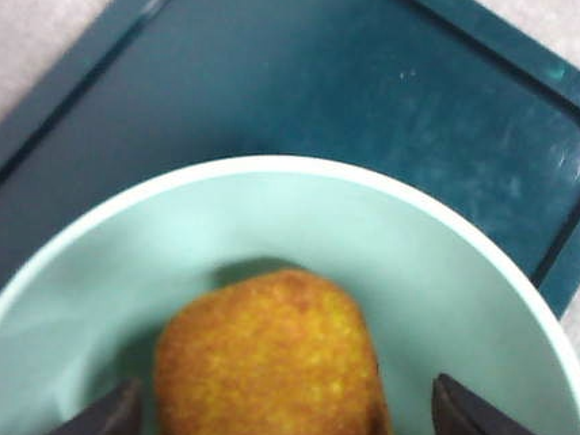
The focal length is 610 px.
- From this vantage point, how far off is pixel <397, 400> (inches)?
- 6.4in
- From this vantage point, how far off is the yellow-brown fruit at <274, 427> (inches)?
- 4.6in
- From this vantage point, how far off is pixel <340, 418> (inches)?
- 4.7in
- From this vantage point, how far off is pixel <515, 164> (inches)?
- 7.5in
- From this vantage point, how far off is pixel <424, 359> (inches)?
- 5.9in
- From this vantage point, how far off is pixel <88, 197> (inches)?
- 7.0in
